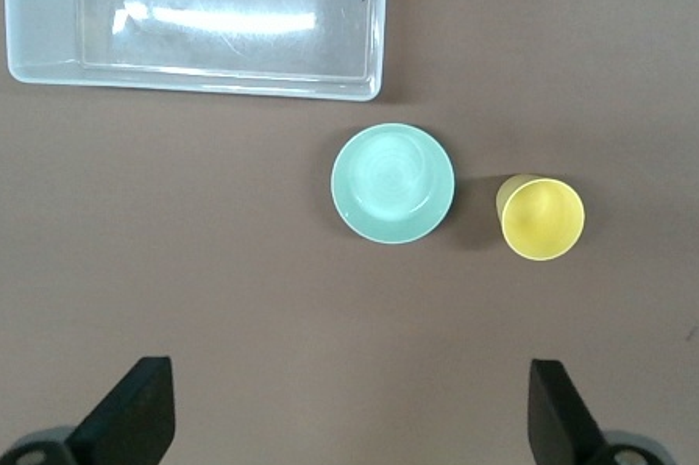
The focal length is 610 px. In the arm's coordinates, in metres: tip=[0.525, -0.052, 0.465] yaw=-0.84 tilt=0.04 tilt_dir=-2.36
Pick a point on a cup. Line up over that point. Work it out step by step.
Cup: at (542, 214)
Where the gripper would land: (378, 170)
Offset right in the image: about 0.156 m
Offset up in the image: about -0.038 m
Image right, in the arm's axes = (cos(yaw), sin(yaw)) = (cos(-0.84), sin(-0.84)) = (0.667, -0.745)
Image up, in the arm's axes = (-sin(yaw), cos(yaw)) = (0.745, 0.667)
Move = offset right * image right + offset up * image up = 0.156 * (0.667, -0.745) + (-0.038) * (0.745, 0.667) = (0.076, -0.142) m
Goal = tip + move = (0.525, -0.052) + (0.076, -0.142) = (0.601, -0.194) m
Distance to move = sqrt(0.076^2 + (-0.142)^2) = 0.161 m
Already lined up (within 0.02 m)? 0.161 >= 0.02, so no
